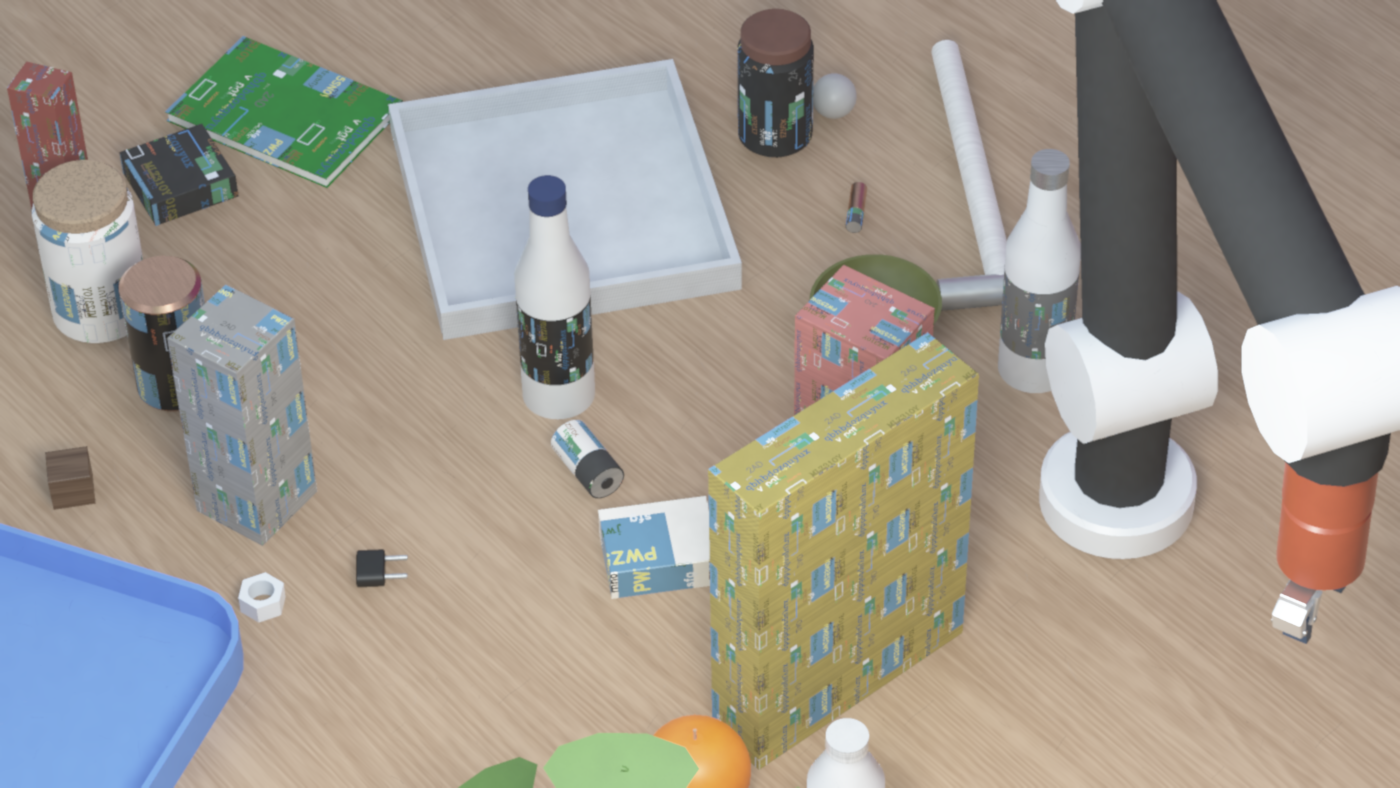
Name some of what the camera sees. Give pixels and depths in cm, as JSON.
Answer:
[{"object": "book", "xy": [284, 111], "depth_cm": 319.9}]

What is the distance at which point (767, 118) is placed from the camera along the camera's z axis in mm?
3126

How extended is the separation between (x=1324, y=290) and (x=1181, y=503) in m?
0.489

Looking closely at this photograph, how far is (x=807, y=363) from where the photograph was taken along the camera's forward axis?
2830mm

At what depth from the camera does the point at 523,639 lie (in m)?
2.794

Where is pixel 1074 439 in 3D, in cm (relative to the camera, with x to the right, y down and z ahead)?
(29.9, 3.6, 288.4)

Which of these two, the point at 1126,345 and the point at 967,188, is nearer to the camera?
the point at 1126,345

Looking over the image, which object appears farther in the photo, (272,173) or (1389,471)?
(272,173)

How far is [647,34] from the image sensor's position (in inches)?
129.22

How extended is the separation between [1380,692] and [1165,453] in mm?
248

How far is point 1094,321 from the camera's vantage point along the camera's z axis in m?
2.718

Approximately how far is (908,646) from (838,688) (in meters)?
0.071

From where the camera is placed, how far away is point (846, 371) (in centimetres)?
280.6

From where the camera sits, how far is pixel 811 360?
282.4 cm

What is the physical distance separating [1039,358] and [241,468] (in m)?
0.652

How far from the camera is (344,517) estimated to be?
2883mm

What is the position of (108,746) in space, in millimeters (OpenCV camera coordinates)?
(-446, 266, 2723)
